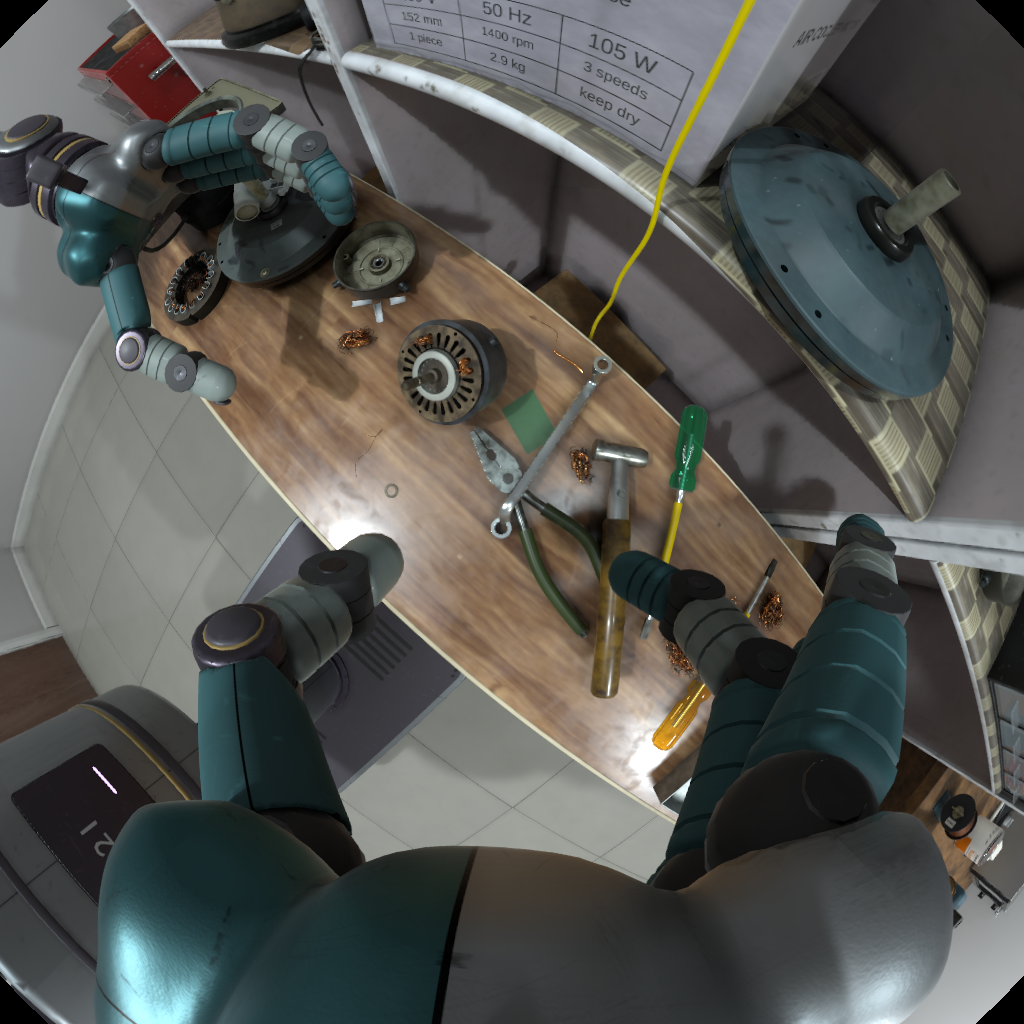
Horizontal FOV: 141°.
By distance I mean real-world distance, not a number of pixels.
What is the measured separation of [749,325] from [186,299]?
0.915 meters

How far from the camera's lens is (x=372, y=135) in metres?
0.300

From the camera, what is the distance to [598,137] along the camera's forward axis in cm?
18.4

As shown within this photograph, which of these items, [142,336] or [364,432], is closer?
[142,336]

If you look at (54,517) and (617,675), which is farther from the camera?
(54,517)

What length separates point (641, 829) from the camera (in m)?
1.171

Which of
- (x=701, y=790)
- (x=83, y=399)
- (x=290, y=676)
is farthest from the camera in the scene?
(x=83, y=399)

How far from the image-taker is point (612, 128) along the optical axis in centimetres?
17.7

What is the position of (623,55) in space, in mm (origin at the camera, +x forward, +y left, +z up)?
(118, -59, 242)

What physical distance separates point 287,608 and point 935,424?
408 millimetres

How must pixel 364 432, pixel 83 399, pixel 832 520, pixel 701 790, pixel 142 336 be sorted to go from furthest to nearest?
pixel 83 399 → pixel 364 432 → pixel 832 520 → pixel 142 336 → pixel 701 790

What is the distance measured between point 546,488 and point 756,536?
23.7cm

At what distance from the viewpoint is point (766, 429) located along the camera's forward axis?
57.9 cm

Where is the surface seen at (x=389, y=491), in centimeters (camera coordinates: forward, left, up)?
(40.0, 12.1, 2.0)

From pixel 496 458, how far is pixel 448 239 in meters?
0.259

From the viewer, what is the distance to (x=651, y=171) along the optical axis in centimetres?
18.4

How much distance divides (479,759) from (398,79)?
1493mm

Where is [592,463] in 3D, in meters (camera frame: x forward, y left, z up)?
(0.397, -0.078, 0.047)

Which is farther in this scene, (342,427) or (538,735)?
(538,735)

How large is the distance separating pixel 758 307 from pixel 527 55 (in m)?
0.220

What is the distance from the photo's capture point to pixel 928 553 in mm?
201

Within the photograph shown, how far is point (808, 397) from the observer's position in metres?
0.505

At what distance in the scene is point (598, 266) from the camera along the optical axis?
0.837m
